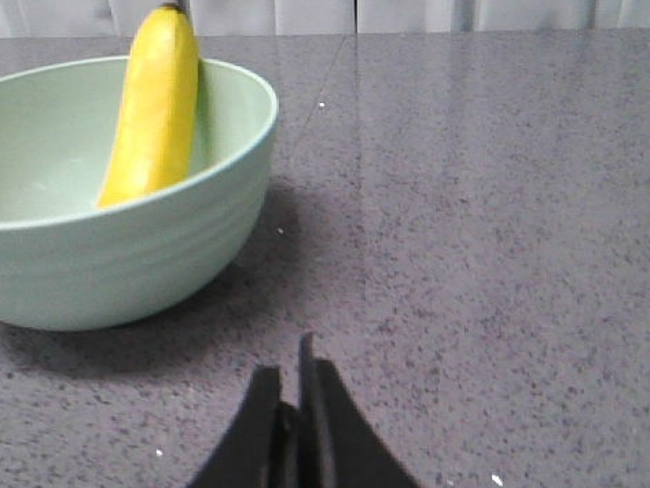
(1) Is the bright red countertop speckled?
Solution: It is speckled, but the countertop is a greyish purple, not bright red.
(2) For this image, determine the depth of pixel [282, 15].
Solution: About 75.1cm.
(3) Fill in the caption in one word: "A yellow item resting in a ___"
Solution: Bowl
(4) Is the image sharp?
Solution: No, it looks somewhat soft and low in resolution.
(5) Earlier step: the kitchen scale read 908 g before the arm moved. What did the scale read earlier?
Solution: 908 g
